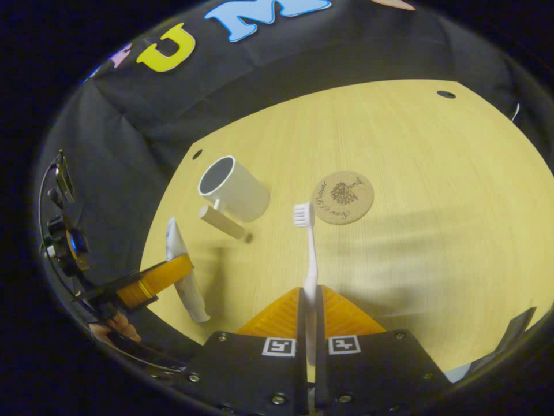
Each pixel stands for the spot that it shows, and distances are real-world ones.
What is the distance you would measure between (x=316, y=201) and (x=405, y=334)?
0.230 metres

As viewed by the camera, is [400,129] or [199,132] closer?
[400,129]

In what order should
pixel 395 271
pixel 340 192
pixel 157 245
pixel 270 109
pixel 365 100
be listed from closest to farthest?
pixel 395 271
pixel 340 192
pixel 365 100
pixel 157 245
pixel 270 109

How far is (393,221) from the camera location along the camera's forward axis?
19.6cm

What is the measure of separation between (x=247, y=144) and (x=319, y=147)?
8.97 inches

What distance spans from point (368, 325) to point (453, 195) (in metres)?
0.227

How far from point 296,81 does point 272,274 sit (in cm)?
62.6

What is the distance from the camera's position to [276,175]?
34.6 cm

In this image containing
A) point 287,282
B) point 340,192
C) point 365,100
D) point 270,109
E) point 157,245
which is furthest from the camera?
point 270,109

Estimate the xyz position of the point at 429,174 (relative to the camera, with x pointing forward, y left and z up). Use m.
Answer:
(0.196, -0.213, 0.058)

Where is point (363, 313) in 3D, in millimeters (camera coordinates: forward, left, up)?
(87, -50, -74)

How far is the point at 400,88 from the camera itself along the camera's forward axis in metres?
0.331

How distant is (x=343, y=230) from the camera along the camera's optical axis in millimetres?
225

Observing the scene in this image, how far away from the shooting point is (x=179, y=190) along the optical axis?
21.55 inches

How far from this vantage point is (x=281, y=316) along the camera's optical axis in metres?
0.095

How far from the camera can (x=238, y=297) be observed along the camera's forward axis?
245mm

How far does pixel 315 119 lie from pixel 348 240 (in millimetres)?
342

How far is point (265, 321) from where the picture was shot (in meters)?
0.090

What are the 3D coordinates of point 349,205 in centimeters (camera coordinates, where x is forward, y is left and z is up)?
(23.7, -9.7, 0.3)

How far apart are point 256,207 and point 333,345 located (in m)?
0.252

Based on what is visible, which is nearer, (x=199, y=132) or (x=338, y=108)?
(x=338, y=108)

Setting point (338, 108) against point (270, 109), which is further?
point (270, 109)

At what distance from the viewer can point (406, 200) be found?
19.9 cm
